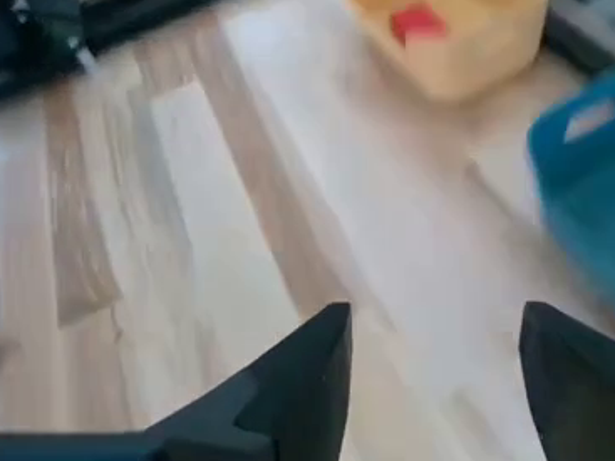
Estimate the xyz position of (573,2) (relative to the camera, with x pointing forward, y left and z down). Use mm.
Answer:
(369, -192, -165)

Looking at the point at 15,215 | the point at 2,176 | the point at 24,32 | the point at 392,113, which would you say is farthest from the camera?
the point at 24,32

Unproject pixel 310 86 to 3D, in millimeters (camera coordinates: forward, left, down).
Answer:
(418, -4, -109)

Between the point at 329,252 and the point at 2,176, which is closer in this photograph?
the point at 329,252

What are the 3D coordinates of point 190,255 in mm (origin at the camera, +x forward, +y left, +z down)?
(348, 70, 16)

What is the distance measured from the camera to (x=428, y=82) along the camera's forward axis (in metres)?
0.349

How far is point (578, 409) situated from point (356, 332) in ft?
0.682

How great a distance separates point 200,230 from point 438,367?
179 millimetres

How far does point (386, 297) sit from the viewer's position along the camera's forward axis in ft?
0.938

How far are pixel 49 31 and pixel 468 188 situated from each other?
41.3 centimetres

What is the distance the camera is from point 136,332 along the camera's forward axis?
1.065 ft

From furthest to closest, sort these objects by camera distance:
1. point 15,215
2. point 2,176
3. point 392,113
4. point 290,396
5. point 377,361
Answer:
point 2,176 → point 15,215 → point 392,113 → point 377,361 → point 290,396

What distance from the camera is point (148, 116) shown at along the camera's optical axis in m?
0.455

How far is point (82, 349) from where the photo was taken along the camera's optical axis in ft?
1.080

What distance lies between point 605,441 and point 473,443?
0.580 feet

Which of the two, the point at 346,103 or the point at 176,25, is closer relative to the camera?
the point at 346,103

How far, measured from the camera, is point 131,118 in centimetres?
46.1

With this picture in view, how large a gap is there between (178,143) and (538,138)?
26.8cm

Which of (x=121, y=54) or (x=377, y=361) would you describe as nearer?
(x=377, y=361)

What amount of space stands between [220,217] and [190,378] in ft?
0.355

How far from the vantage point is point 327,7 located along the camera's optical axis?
48.0 centimetres

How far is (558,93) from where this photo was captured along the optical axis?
1.099 feet

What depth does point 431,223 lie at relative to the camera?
30.6 cm
